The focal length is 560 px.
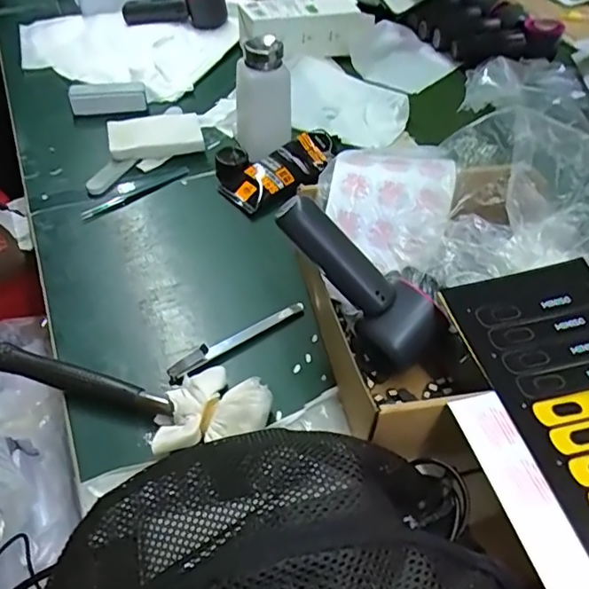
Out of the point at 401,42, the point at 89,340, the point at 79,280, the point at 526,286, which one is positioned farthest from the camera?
the point at 401,42

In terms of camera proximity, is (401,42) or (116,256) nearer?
(116,256)

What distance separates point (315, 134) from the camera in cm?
62.7

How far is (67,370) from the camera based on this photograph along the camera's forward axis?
0.42m

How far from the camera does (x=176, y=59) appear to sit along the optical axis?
76.4 cm

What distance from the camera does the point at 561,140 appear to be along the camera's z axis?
453mm

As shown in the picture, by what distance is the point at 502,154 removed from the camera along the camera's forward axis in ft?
1.56

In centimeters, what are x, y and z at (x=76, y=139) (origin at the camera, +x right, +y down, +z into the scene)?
(-24.8, -17.6, 64.0)

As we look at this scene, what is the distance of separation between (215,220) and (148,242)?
73mm

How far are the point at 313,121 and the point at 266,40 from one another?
13.7 centimetres

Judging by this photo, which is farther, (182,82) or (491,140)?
(182,82)

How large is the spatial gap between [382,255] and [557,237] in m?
0.14

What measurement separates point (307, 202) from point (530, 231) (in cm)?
18.9

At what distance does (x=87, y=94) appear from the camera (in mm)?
689

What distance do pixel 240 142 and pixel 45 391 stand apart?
1.291ft

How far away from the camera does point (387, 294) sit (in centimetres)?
42.5

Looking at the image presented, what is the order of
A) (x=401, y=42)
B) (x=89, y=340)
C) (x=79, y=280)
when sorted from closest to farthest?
(x=89, y=340)
(x=79, y=280)
(x=401, y=42)

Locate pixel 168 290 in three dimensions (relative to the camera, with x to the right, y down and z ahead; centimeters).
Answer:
(-11.2, -0.4, 50.0)

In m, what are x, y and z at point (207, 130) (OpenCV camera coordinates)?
(-0.106, -0.198, 0.681)

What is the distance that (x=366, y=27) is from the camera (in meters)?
0.83

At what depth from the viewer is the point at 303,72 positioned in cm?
80.4

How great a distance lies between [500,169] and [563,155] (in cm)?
4.9
